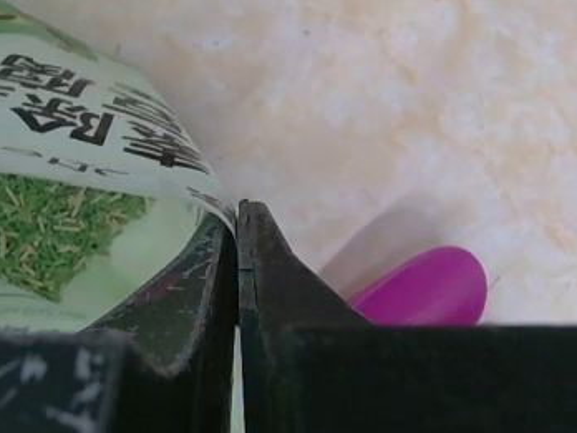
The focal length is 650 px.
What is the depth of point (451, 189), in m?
0.398
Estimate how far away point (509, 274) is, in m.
0.402
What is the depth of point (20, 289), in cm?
31.6
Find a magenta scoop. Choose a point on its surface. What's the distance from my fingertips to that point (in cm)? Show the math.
Where the fingertips would meet: pixel (242, 213), depth ≈ 14.9 cm
Magenta scoop: pixel (441, 286), depth ≈ 33.8 cm
Forward = object depth - fingertip depth = 33.8 - 14.9 = 18.9 cm
Right of the fingertips ≈ 9.9 cm
Down from the fingertips ≈ 6.4 cm
Straight-line distance = √(forward² + right² + down²) = √(18.9² + 9.9² + 6.4²) = 22.3 cm
